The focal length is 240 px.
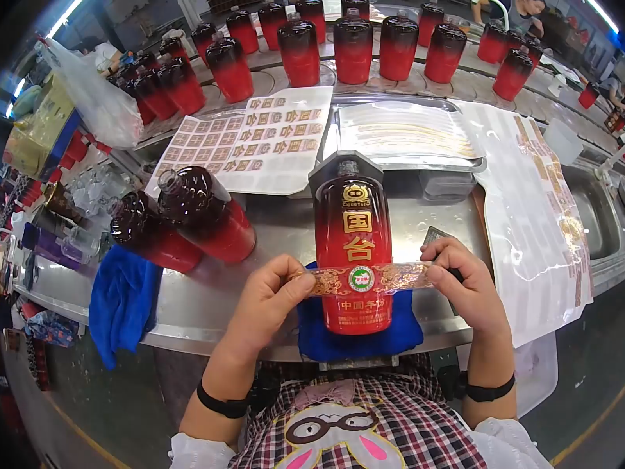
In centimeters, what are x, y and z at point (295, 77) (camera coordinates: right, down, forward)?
(-4.5, -36.4, 47.0)

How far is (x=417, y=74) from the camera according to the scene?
478 mm

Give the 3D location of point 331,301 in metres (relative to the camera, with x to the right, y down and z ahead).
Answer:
(0.019, 0.068, 0.238)

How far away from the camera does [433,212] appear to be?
36.6cm

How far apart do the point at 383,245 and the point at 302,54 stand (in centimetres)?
44.3

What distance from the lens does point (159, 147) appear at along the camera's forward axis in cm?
49.8

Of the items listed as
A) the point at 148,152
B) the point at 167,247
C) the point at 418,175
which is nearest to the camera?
the point at 167,247

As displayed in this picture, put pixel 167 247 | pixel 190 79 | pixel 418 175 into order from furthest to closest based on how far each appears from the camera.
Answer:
1. pixel 190 79
2. pixel 418 175
3. pixel 167 247

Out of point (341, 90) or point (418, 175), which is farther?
point (341, 90)

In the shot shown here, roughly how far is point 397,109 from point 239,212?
1.118ft

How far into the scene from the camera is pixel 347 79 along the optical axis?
0.469 m

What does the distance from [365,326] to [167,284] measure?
0.358 meters

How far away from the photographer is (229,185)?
348mm

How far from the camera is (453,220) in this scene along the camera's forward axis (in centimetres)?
35.8

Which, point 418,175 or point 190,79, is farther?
point 190,79

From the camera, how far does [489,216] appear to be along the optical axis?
328 mm

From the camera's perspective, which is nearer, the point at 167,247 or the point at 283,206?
the point at 167,247

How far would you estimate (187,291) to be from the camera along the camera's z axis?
39.3 cm

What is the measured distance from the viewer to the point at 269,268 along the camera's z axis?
0.243 m

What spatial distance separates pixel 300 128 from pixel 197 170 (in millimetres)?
204

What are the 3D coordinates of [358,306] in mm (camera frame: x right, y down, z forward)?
(44, 69, 222)

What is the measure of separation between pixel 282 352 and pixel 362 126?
406 millimetres

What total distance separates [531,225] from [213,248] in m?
0.560
